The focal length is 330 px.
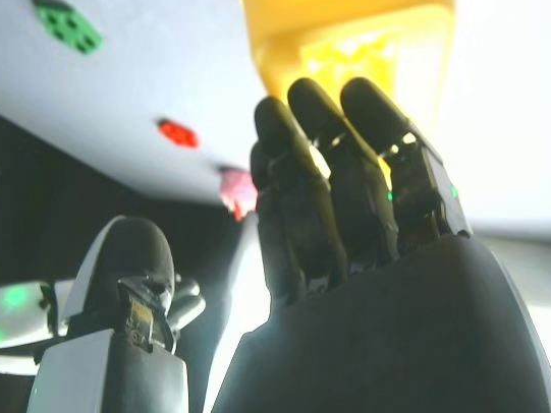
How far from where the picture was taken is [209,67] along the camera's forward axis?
0.321 metres

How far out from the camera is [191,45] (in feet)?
0.992

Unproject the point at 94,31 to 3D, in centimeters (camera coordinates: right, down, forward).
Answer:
(-16.1, -15.6, 32.2)

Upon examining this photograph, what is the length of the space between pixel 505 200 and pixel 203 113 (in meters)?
0.376

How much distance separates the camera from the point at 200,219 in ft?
2.526

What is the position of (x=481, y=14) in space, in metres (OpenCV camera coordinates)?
(0.127, -0.118, 0.205)

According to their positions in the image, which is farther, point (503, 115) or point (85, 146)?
point (85, 146)

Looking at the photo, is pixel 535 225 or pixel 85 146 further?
pixel 85 146

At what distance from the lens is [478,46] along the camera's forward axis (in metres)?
0.225

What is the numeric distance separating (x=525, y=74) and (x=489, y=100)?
33 mm

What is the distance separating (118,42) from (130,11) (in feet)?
0.160

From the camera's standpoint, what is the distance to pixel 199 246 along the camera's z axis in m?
0.747

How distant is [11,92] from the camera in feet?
1.600

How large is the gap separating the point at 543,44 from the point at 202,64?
0.866 ft

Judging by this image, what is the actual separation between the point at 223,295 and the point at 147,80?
44.1cm

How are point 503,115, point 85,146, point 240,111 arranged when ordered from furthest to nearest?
point 85,146 → point 240,111 → point 503,115

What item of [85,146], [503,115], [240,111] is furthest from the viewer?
[85,146]

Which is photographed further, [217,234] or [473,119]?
[217,234]

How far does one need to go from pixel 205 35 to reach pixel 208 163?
0.262 m

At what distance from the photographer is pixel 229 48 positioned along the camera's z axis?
0.290 m

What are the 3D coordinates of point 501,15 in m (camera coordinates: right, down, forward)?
(0.137, -0.117, 0.201)

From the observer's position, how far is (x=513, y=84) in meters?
0.244

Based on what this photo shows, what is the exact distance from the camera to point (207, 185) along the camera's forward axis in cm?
63.5
